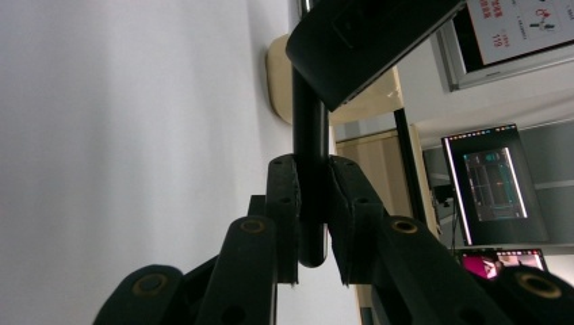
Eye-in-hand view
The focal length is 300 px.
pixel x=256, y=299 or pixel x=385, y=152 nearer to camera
pixel x=256, y=299
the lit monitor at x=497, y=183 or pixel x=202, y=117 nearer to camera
pixel x=202, y=117
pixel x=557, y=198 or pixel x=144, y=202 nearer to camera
pixel x=144, y=202
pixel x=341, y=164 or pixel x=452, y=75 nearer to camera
pixel x=341, y=164
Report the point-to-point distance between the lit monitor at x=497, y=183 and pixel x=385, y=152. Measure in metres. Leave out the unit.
0.658
